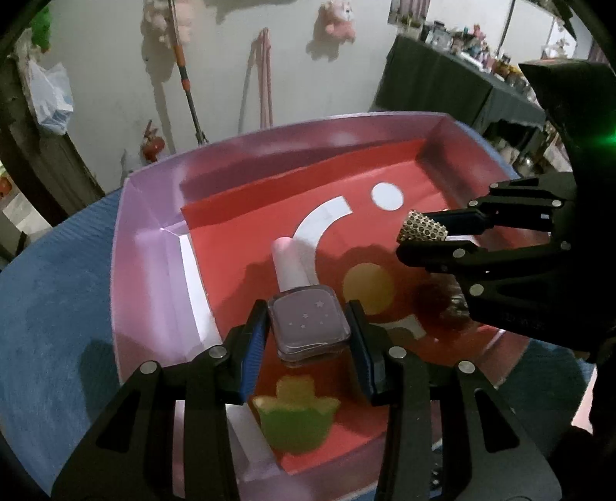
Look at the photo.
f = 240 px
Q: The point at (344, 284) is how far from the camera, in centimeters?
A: 15.8 cm.
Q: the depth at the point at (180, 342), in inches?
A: 5.6 in.
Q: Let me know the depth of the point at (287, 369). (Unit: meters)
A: 0.142 m.
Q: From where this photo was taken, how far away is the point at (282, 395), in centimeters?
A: 10.8 cm.
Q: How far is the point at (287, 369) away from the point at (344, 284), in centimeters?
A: 7.0 cm.
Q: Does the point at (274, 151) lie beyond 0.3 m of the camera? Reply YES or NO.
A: NO.
